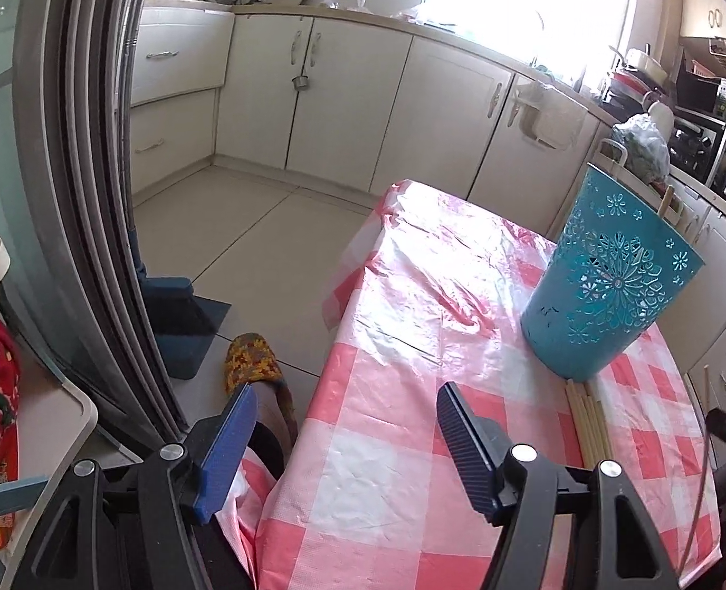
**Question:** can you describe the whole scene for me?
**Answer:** a table with a red and white checked plastic cover stands in a kitchen, with a teal container decorated with cut-out flowers and a few thin wooden sticks on it. pale cabinets run along the back under a bright window, with pots and other kitchen items on the counter at the right. black gripper fingers reach in from the bottom, and someone's foot in a patterned knit slipper or sock shows beside the table.

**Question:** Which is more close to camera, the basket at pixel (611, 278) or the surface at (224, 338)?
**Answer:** basket at pixel (611, 278)

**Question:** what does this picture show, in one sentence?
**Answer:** it shows two black grippers at a checked-cloth table in a kitchen, with a teal flower-patterned container and some wooden sticks on it.

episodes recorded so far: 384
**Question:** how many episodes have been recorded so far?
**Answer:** 384 episodes

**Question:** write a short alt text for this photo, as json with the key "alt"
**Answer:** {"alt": "black grippers over a red and white checked tablecloth with a teal floral container and wooden sticks in a kitchen"}

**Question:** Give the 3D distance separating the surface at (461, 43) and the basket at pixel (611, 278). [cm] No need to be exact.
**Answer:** 107

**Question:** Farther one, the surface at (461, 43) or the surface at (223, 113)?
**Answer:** surface at (223, 113)

